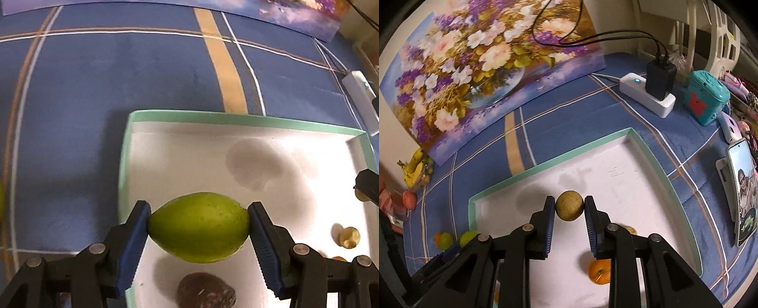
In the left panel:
1. what depth is the point at (x=68, y=99) at
(in cm) Answer in JSON.
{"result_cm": 17.2}
2. How far away does the blue plaid cloth at (x=83, y=94) sit from the point where this was shot (cm)? Answer in JSON.
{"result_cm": 17.7}
3. Depth of the oval green fruit at (x=199, y=227) from the viewer (cm)? Answer in JSON.
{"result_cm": 9.7}
4. How far into the scene is the small yellowish fruit at (x=346, y=236), counting from the camera (cm)? Answer in JSON.
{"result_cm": 17.7}
5. Please determine how far apart the dark brown wrinkled fruit at (x=205, y=295) and the oval green fruit at (x=199, y=227) are. (in cm) Answer in JSON.
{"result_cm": 6.0}
6. Along the viewing direction, how far away is the dark brown wrinkled fruit at (x=205, y=295) (cm)? Answer in JSON.
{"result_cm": 11.9}
7. How far back from the lens is the point at (x=288, y=106) (cm)? Answer in JSON.
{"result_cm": 23.2}
